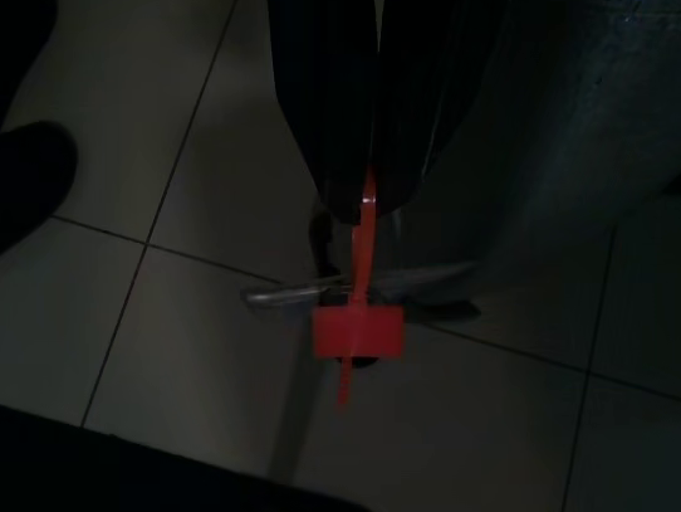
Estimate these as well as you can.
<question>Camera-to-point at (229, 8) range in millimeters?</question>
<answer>731 mm</answer>
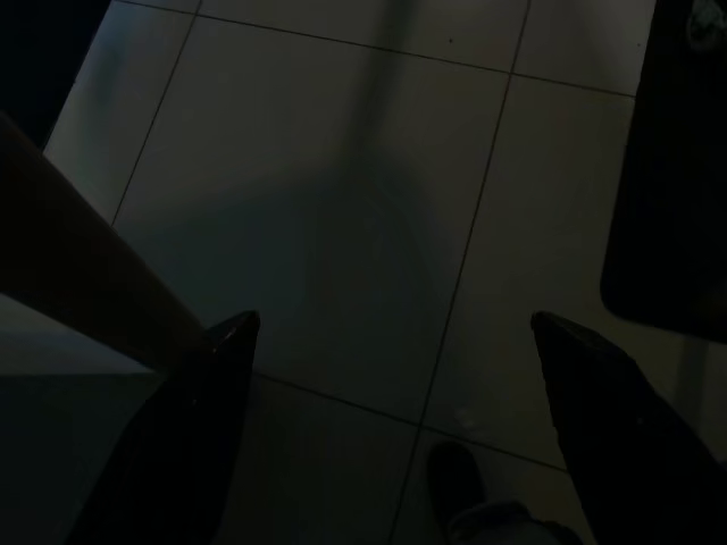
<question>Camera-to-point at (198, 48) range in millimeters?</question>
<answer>872 mm</answer>
